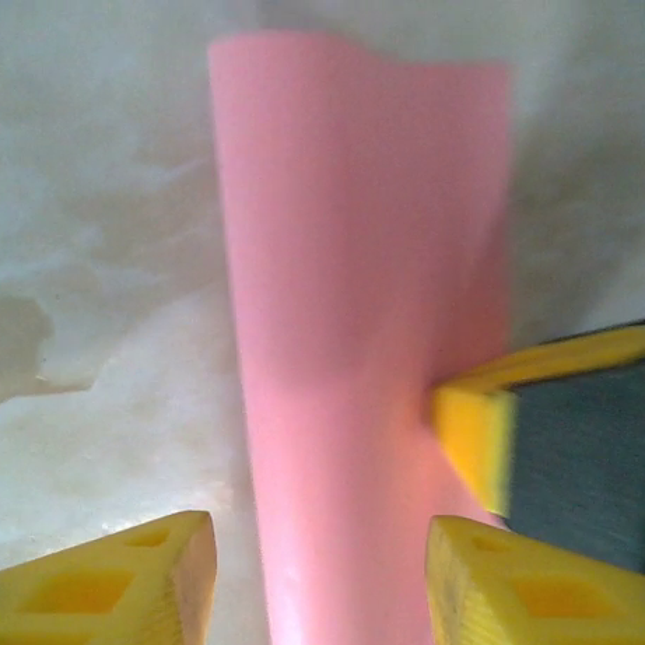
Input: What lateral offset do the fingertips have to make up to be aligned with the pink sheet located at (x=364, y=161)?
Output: right 0.011 m
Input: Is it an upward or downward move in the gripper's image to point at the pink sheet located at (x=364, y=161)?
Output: up
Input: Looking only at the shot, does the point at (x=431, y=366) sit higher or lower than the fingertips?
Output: higher
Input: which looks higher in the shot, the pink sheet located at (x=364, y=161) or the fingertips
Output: the pink sheet located at (x=364, y=161)
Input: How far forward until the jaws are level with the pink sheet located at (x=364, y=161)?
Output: 0.079 m
